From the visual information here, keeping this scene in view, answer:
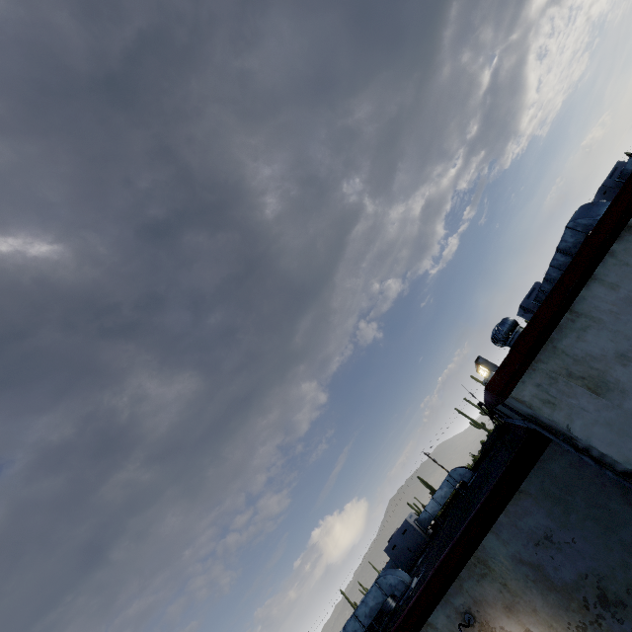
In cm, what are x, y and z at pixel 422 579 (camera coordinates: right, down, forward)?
(241, 597, 716)

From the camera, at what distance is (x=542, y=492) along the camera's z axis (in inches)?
184

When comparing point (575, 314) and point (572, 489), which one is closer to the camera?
point (575, 314)

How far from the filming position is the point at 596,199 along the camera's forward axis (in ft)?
38.5

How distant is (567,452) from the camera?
184 inches

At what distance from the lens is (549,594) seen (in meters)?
4.37

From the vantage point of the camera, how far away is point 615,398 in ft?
11.2

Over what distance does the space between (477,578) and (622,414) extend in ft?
10.9

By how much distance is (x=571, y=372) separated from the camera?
3.64 m

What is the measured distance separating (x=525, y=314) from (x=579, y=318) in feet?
30.2

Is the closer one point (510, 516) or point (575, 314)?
point (575, 314)

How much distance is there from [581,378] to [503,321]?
2622 mm

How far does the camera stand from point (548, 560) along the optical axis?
4.46 metres

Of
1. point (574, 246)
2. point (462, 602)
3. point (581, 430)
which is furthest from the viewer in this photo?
point (574, 246)

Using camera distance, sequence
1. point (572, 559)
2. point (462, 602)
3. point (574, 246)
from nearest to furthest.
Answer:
point (572, 559), point (462, 602), point (574, 246)

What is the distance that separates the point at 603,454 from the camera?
3494mm

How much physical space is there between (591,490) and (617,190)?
11.3 metres

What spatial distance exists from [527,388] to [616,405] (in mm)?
800

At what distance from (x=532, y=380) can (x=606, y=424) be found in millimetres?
760

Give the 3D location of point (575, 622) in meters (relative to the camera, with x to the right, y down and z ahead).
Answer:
(3.44, 4.06, 4.19)

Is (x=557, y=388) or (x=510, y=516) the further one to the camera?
(x=510, y=516)

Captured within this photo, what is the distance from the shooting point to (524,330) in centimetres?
388

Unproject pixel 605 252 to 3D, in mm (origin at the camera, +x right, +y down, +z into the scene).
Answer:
(3443, -757, 3754)
